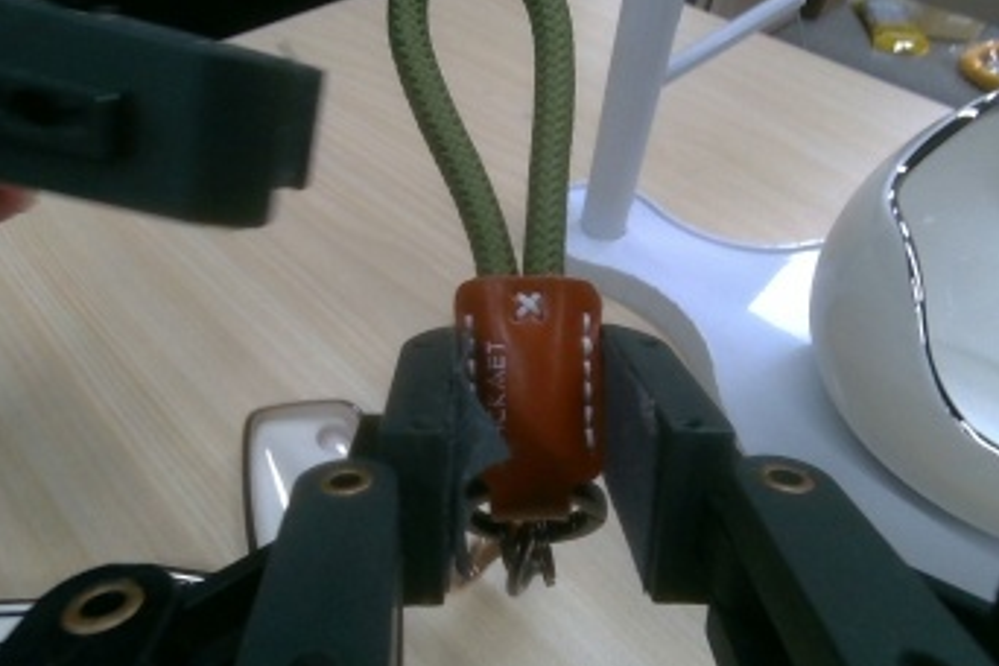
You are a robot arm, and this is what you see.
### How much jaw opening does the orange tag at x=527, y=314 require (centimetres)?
I'd put it at 1.6 cm.

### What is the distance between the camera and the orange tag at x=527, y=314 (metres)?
Depth: 0.085 m.

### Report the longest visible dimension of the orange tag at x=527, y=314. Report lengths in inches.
1.3 in end to end.

